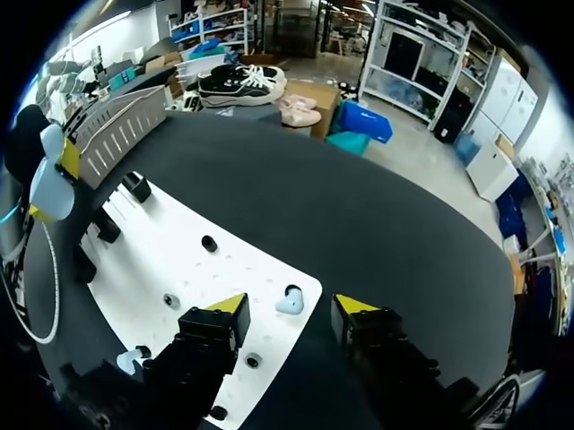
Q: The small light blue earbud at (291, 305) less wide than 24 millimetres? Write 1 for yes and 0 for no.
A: 1
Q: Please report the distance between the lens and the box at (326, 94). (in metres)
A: 0.88 metres
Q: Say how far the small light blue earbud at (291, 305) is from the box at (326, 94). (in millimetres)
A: 1123 millimetres
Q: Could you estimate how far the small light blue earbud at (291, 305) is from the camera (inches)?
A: 4 inches
